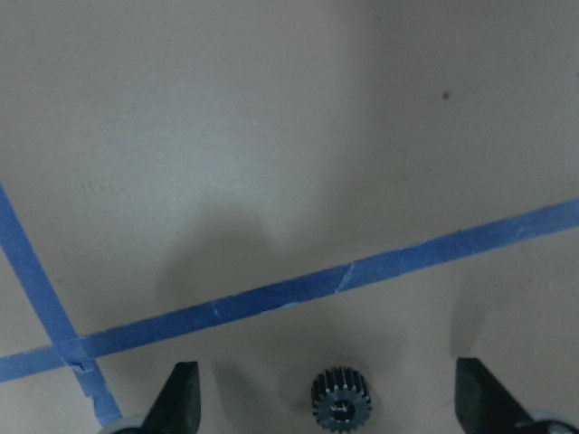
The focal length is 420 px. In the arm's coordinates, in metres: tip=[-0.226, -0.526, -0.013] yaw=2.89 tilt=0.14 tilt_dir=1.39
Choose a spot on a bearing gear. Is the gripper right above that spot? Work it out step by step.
Bearing gear: pixel (340, 397)
Spot straight below the gripper: (324, 368)
Offset right in the image ≈ 0.006 m
Offset up in the image ≈ -0.006 m
Image right, in the arm's axes = (cos(yaw), sin(yaw)) = (cos(2.89), sin(2.89)) = (-0.969, 0.249)
Image up, in the arm's axes = (-sin(yaw), cos(yaw)) = (-0.249, -0.969)
Move = offset right × image right + offset up × image up = 0.006 × (-0.969, 0.249) + (-0.006) × (-0.249, -0.969) = (-0.004, 0.007) m
Goal = tip + move = (-0.226, -0.526) + (-0.004, 0.007) = (-0.230, -0.519) m
Length of the move = √((-0.004)² + 0.007²) = 0.008 m
Lined up (within 0.02 m)? 0.008 < 0.02, so yes
